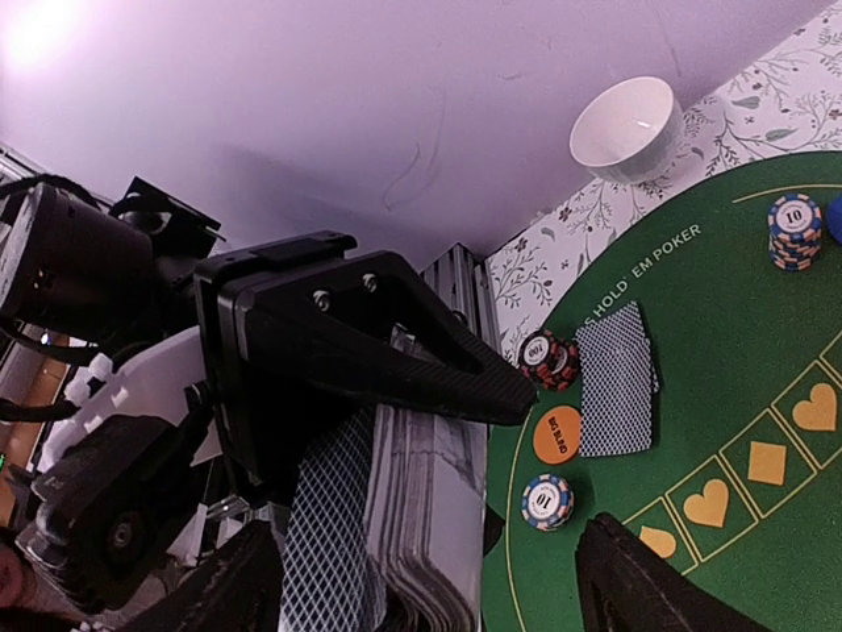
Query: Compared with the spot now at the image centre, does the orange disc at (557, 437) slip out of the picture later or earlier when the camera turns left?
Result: earlier
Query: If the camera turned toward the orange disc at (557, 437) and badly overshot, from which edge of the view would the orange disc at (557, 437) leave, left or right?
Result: left
